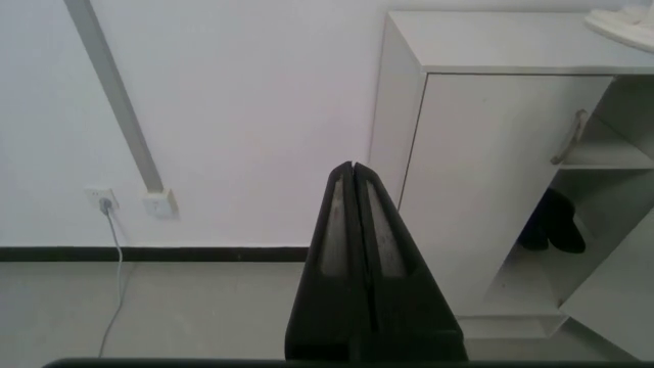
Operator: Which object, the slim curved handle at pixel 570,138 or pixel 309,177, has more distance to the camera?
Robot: pixel 309,177
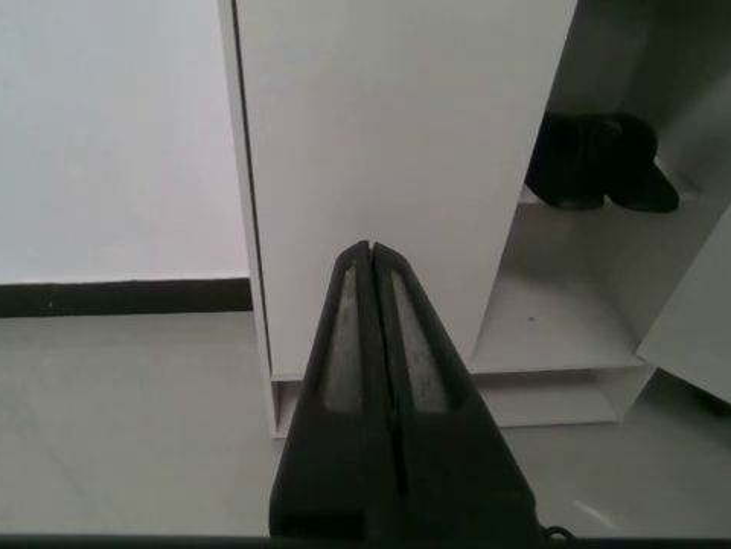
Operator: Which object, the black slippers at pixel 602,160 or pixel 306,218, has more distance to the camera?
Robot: black slippers at pixel 602,160
